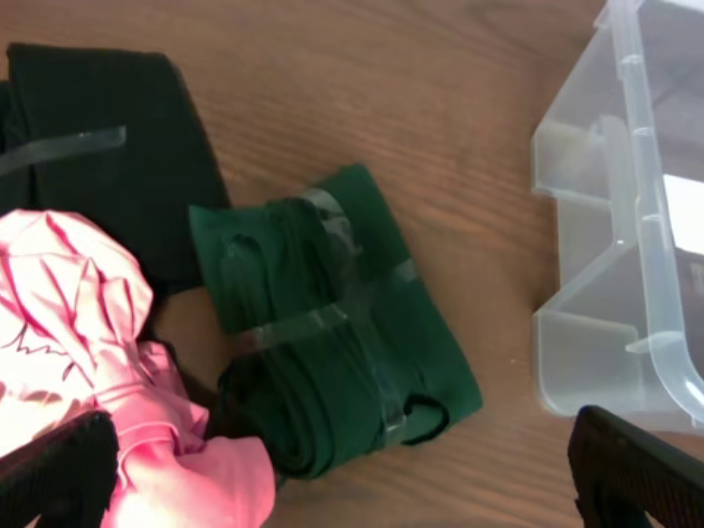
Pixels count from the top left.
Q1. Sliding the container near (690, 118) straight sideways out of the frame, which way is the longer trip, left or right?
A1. left

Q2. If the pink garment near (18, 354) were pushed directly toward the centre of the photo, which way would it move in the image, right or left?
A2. right

